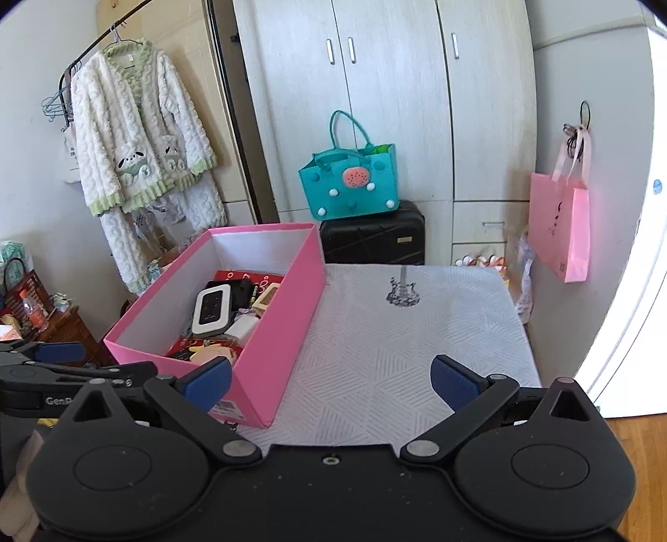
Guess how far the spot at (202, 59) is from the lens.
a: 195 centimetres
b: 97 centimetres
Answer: b
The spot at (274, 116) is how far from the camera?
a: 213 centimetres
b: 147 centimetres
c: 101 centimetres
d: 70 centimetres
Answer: c
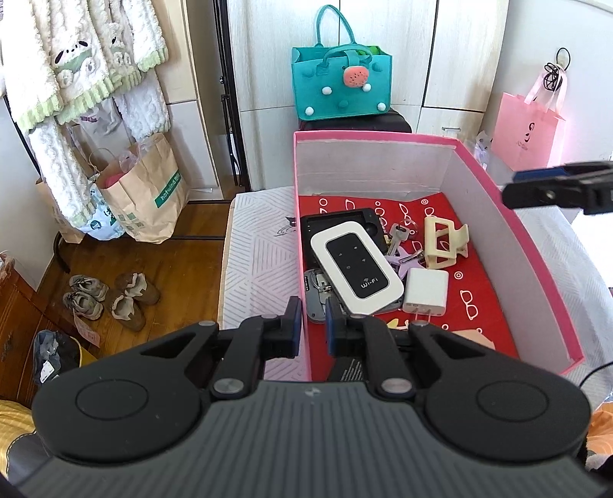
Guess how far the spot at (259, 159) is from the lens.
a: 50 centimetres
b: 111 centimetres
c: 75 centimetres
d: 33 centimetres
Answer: b
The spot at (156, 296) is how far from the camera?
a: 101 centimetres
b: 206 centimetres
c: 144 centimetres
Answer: a
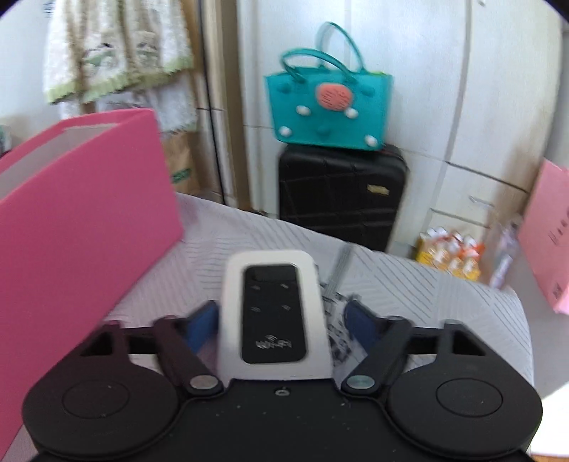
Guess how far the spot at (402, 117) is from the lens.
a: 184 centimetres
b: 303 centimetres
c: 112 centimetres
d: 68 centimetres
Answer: d
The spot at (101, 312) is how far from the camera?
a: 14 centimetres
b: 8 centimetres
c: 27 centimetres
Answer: a
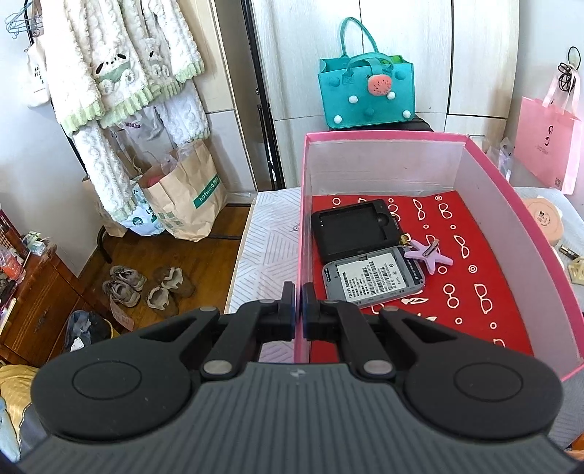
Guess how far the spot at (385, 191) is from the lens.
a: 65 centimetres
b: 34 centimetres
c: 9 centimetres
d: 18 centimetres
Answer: b
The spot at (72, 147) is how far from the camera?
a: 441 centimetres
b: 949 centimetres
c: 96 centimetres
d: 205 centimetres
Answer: c
